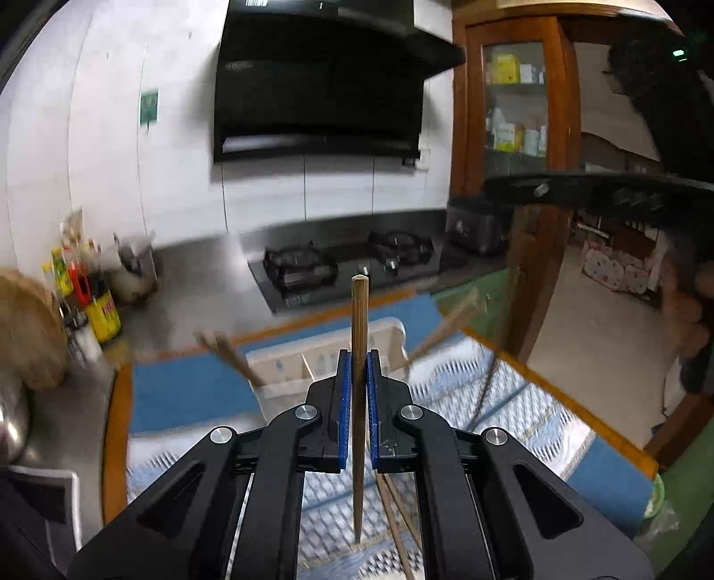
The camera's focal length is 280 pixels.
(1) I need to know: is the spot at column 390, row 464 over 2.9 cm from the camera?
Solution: Yes
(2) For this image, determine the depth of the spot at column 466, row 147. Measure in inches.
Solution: 50.4 in
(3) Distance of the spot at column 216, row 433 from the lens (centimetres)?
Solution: 6.4 cm
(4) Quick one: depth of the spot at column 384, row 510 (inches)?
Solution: 9.7 in
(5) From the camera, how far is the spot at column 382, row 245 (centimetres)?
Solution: 107.1 cm
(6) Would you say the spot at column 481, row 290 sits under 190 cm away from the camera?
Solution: Yes
